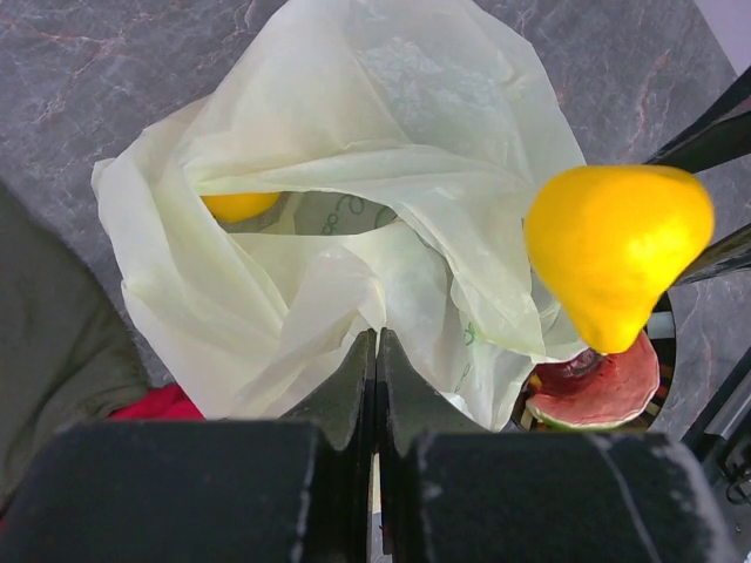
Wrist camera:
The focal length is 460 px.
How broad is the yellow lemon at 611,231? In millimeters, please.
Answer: It measures about 62 millimeters.
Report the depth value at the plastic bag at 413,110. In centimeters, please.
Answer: Roughly 32.3 centimeters.
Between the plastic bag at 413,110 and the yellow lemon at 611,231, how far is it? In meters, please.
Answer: Around 0.195 meters.
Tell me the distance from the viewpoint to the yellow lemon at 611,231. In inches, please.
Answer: Maybe 6.7 inches.
